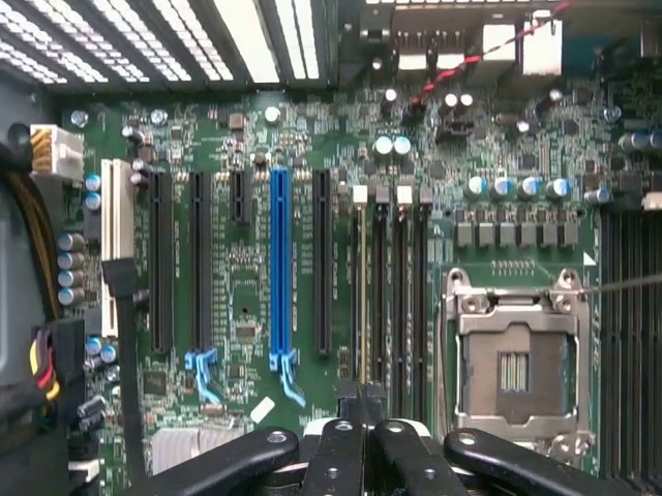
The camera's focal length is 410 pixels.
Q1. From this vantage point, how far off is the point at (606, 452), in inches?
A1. Roughly 8.0in.

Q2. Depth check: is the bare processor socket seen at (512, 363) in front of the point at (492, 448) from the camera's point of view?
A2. no

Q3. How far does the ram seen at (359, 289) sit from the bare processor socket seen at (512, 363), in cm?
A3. The distance is about 8.5cm.

